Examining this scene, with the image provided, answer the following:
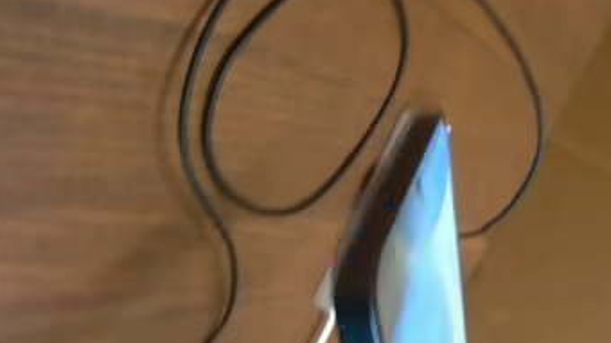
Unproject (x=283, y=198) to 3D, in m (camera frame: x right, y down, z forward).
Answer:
(-0.015, 0.021, 0.451)

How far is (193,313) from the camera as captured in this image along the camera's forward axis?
1.444 feet

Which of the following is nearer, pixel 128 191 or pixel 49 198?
pixel 49 198

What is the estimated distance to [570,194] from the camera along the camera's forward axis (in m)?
0.788

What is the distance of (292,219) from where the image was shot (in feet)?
1.546

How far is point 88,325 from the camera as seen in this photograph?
377 mm

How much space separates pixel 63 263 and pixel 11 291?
2.8 cm

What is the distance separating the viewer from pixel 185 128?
0.344 meters

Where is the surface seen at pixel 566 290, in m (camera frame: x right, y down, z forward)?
(0.370, 0.168, 0.778)

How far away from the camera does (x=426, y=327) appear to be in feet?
0.402

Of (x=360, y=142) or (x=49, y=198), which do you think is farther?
(x=360, y=142)

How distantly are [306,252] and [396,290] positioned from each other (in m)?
0.415

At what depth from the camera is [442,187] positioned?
0.439ft

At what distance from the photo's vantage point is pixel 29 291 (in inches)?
13.21

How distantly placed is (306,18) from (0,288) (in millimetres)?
228

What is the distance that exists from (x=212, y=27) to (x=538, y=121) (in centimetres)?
57.1

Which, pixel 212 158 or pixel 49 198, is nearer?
pixel 49 198

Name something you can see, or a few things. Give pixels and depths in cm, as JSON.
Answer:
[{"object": "phone", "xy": [405, 297], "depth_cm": 10.4}]
